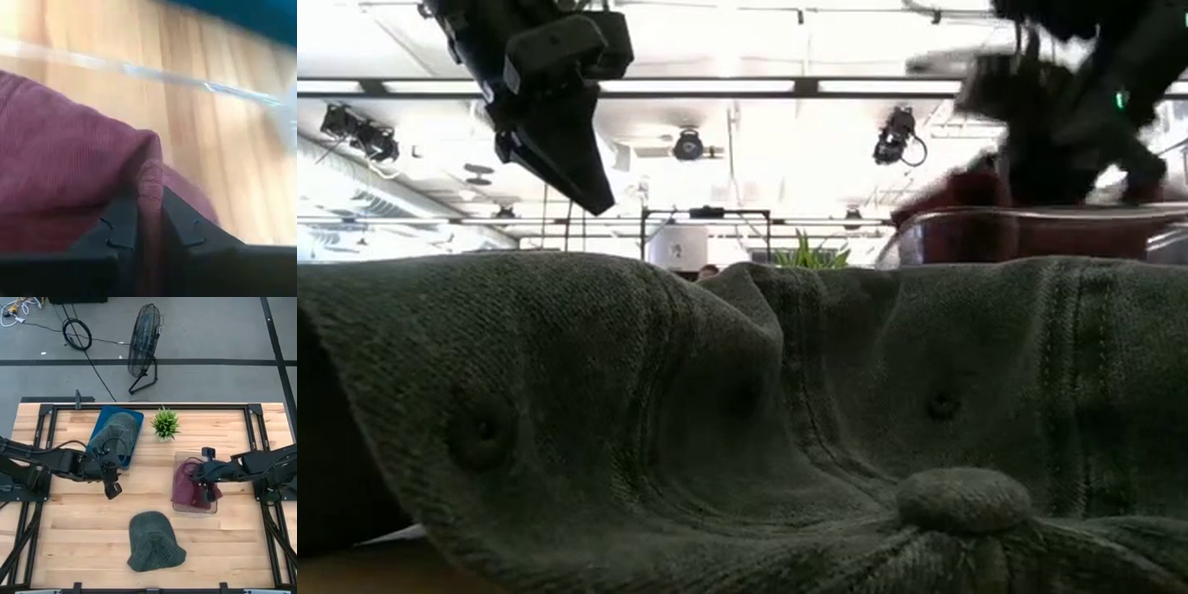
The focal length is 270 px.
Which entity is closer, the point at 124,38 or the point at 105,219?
the point at 105,219

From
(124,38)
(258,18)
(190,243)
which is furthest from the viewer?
(258,18)

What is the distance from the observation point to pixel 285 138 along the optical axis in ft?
0.95

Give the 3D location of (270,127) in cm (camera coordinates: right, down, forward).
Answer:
(12.3, -2.2, 28.9)

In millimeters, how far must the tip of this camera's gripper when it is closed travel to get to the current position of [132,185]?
11

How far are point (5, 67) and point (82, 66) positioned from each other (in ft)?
0.21

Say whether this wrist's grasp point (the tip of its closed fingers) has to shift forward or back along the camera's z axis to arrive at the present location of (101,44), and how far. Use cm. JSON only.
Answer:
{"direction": "forward", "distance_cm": 13.8}

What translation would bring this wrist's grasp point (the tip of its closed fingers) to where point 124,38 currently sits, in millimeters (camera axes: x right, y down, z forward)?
(-21, -126, 150)

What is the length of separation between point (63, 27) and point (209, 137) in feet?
0.56

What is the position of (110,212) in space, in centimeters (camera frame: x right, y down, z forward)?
(-1.1, 1.8, 7.6)

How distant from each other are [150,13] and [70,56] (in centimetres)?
10.5

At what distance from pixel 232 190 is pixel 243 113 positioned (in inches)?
3.26

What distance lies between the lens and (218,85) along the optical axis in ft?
0.93

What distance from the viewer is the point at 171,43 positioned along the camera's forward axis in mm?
278

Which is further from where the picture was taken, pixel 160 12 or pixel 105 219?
pixel 160 12

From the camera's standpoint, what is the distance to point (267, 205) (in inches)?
10.18

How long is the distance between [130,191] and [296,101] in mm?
227

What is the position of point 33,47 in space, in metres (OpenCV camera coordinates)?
(-0.100, -0.088, 0.222)

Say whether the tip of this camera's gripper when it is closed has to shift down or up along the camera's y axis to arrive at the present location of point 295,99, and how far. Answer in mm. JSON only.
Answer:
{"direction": "up", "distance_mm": 64}

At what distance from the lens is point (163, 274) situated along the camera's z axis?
0.08 m

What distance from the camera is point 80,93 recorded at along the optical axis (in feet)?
0.74

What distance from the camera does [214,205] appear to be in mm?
238

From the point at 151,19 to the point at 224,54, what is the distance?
0.288 ft

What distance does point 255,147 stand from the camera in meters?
0.27

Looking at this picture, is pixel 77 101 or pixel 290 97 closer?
pixel 77 101

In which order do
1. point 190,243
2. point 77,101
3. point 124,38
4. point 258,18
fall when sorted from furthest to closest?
1. point 258,18
2. point 124,38
3. point 77,101
4. point 190,243

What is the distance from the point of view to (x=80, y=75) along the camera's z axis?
23.0 cm
